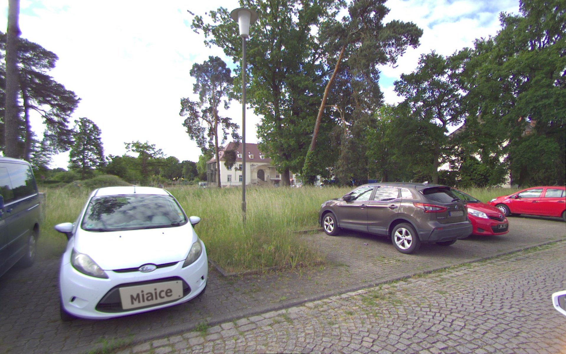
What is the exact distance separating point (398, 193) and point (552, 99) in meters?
41.8

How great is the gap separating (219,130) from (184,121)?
5544mm

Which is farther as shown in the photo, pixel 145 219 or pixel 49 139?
pixel 49 139

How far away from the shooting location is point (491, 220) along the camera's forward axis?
800 centimetres

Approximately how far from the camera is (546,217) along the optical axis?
12577 millimetres

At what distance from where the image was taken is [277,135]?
116 feet

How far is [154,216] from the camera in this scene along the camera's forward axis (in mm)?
5296

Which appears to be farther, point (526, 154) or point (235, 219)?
point (526, 154)

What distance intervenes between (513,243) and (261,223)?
6.48 m

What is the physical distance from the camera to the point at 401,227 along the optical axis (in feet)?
22.0

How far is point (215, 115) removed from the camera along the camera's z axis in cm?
4737

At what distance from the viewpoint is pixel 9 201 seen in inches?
175

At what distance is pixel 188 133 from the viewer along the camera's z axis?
153 feet

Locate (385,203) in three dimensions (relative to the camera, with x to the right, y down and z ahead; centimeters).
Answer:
(240, 57, 692)

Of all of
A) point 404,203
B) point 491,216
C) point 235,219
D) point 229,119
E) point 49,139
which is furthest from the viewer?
point 229,119

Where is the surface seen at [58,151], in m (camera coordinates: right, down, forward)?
(-30.73, -3.55, 39.29)

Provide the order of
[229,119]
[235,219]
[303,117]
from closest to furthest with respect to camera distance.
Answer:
[235,219]
[303,117]
[229,119]

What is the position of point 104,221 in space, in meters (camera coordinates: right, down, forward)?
(-3.14, 0.70, 5.03)

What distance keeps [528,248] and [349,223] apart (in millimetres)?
4291

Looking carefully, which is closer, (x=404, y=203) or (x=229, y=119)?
(x=404, y=203)

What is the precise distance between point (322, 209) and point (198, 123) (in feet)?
142

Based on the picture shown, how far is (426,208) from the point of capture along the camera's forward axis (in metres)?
6.27

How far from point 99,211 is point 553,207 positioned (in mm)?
16460
